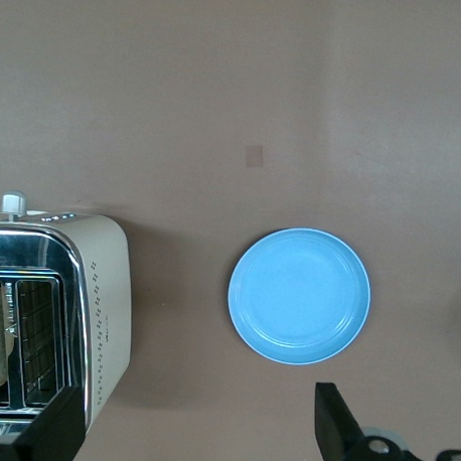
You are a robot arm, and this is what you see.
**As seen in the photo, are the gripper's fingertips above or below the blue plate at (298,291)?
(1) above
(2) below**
2

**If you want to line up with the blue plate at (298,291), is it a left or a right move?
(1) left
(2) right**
2

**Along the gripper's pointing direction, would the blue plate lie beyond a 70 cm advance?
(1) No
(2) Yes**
1

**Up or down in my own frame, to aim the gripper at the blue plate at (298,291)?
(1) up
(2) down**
2

